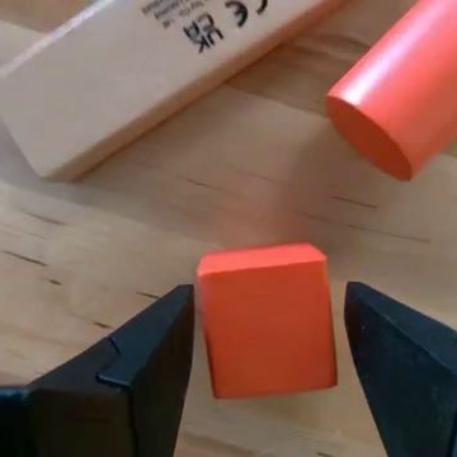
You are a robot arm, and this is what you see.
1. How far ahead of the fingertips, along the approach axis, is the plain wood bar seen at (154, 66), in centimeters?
1.4
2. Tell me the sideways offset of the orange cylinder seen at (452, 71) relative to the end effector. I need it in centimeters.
right by 3.8
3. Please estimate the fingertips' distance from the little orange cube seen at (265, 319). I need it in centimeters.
1.5
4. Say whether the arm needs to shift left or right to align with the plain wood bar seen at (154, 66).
left
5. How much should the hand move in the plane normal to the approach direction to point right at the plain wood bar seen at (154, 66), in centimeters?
left by 3.1; up by 5.8
